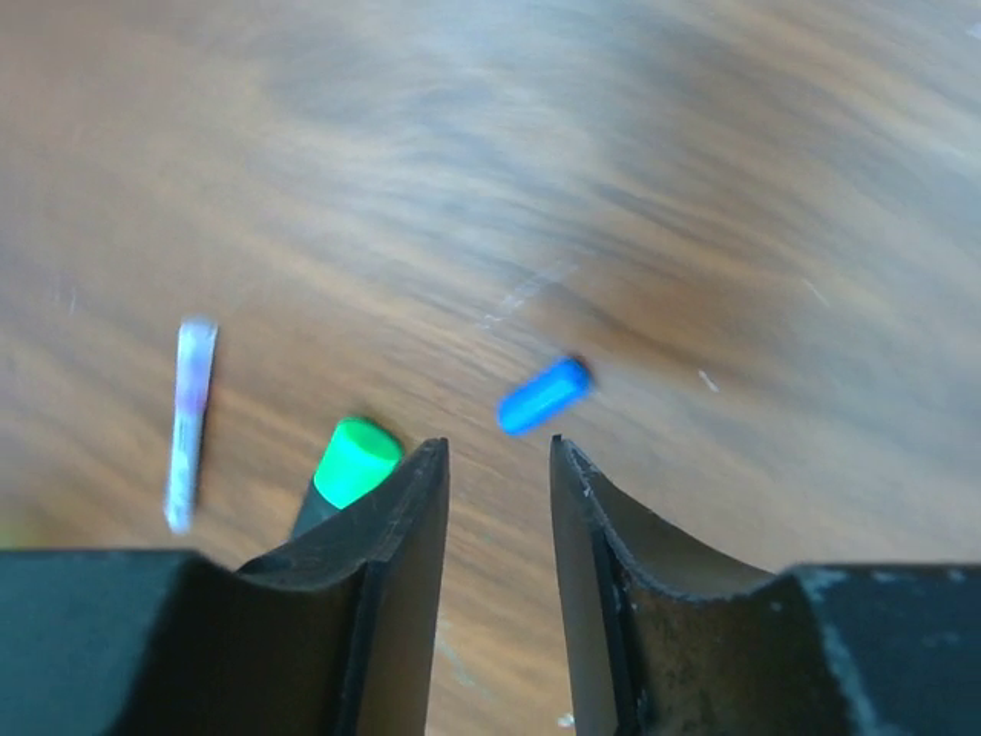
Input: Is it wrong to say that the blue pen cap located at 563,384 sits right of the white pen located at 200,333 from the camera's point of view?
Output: no
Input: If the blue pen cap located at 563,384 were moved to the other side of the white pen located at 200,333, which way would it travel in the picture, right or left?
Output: left
